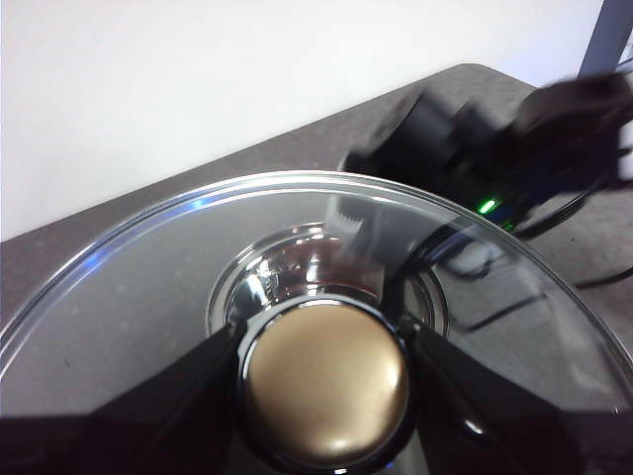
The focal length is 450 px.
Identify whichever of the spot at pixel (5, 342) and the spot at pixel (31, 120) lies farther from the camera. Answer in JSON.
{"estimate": "spot at pixel (31, 120)"}

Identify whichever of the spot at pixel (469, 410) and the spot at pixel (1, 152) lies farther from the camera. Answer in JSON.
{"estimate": "spot at pixel (1, 152)"}

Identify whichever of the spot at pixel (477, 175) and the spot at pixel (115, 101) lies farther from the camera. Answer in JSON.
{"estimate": "spot at pixel (115, 101)"}

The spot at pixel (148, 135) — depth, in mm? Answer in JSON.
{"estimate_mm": 765}

